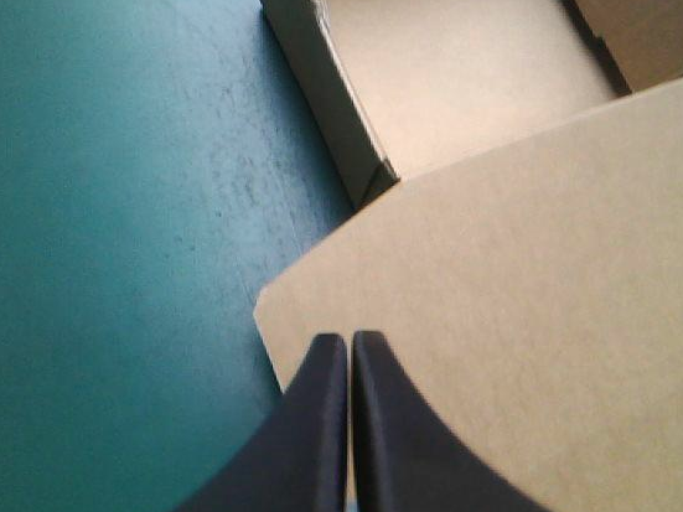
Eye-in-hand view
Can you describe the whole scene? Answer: A brown cardboard box lies open on a smooth blue-green surface, with one wide flap spread toward the camera. Two dark gripper fingers point in from the bottom edge. The part of the box's inside that can be seen looks empty.
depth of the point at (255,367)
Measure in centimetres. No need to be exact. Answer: 37cm.
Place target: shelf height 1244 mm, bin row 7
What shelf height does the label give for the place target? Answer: The label gives a shelf height of 1244 mm.
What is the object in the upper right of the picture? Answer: It is an open cardboard box.
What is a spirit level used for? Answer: It is used to check whether a surface is perfectly horizontal or vertical.
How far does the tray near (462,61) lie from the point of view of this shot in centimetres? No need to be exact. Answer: 44cm.
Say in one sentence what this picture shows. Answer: An open cardboard box with a flap folded outward sits on a blue-green surface, with dark gripper fingers at the bottom of the view.
